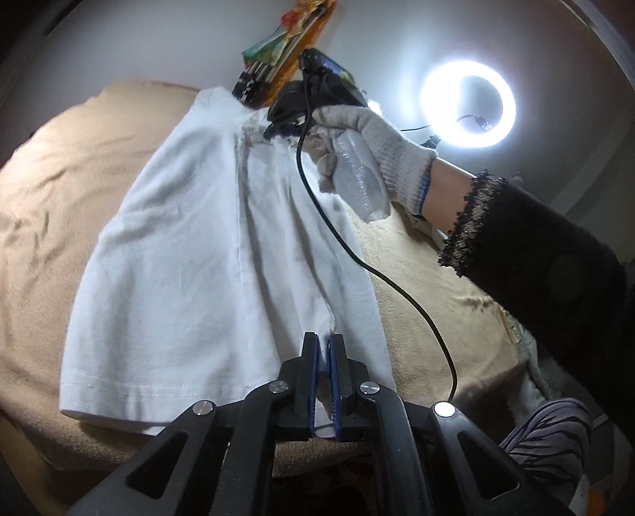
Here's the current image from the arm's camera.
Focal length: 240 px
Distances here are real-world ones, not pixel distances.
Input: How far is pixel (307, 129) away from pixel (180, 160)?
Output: ~13.8 centimetres
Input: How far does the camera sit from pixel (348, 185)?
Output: ~21.7 centimetres
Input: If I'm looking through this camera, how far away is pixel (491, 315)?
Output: ~43.5 centimetres
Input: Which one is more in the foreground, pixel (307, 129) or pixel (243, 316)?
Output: pixel (243, 316)
